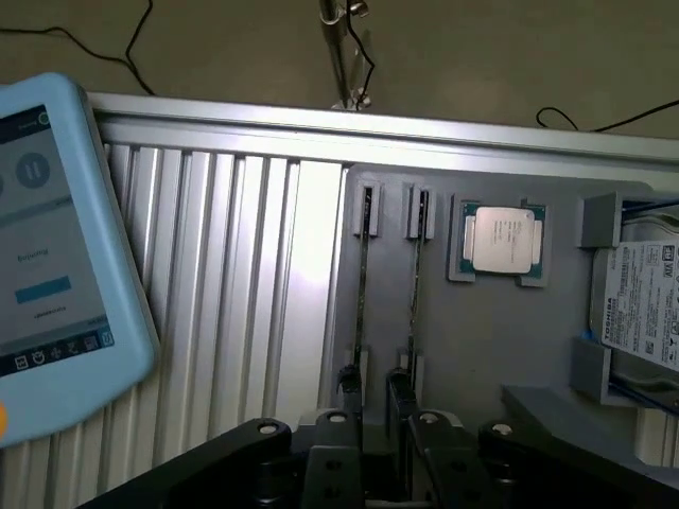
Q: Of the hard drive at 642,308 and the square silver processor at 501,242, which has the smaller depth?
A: The hard drive
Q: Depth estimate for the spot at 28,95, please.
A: 27 cm
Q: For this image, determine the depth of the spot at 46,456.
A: 31 cm
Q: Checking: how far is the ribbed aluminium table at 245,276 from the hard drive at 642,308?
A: 24 cm
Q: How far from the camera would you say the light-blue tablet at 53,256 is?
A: 27 cm
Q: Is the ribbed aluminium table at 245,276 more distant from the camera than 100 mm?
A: Yes
